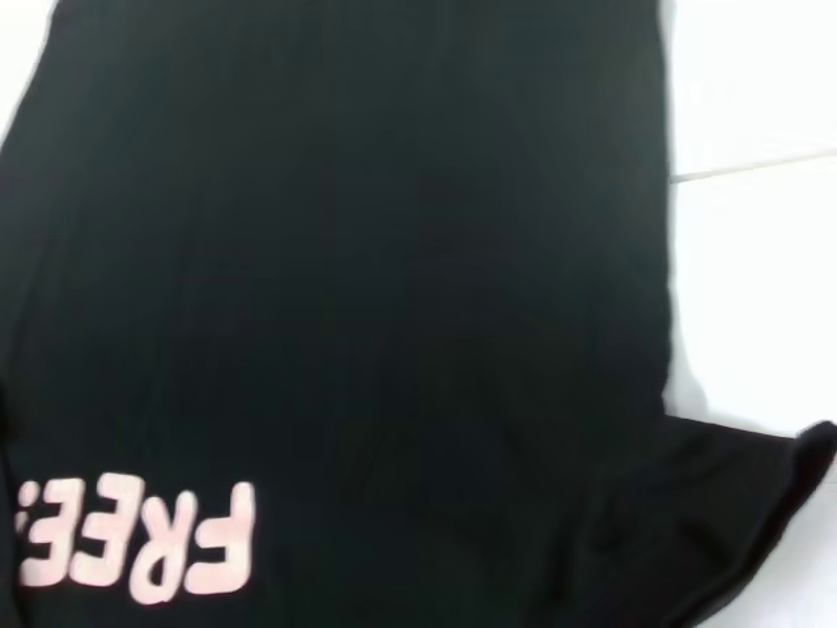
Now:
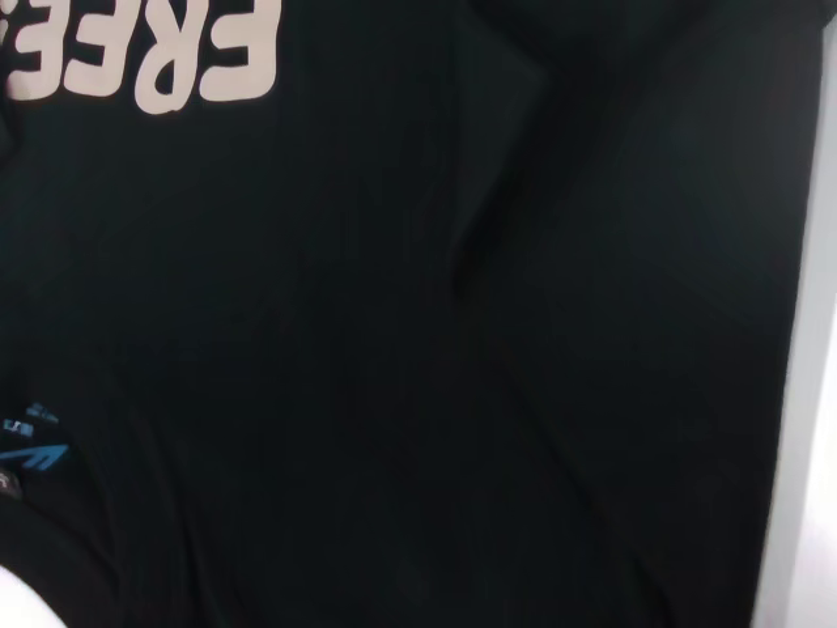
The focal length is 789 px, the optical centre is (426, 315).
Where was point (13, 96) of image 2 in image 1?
[21, 583]
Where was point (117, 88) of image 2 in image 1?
[115, 579]
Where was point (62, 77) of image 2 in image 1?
[66, 567]
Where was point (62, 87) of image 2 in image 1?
[65, 576]
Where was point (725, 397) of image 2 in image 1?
out of view
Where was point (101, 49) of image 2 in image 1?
[102, 541]
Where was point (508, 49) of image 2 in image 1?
[439, 557]
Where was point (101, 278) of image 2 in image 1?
out of view
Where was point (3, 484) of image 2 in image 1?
out of view
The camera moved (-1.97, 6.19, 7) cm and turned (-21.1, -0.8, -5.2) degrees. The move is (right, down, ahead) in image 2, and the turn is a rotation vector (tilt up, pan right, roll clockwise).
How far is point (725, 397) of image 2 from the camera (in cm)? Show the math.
Match in image 1: out of view, so can't triangulate
Depth by eye ~ 20.6 cm
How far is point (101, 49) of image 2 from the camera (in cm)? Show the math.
Match in image 1: (102, 541)
Lens distortion: small
Without the rotation = (102, 541) rotated by (21.1, 0.8, 5.2) degrees = (118, 216)
Parallax in y = 216 - 49 = 167 px
Pixels from centre = 216 - 315 = -99 px
Depth = (focal length * move down - pixels from centre * move ahead) / parallax = (789 * 6.19 - (-99) * 7) / 167 = (4883.91 - (-693)) / 167 = 5576.91 / 167 = 33.4 cm
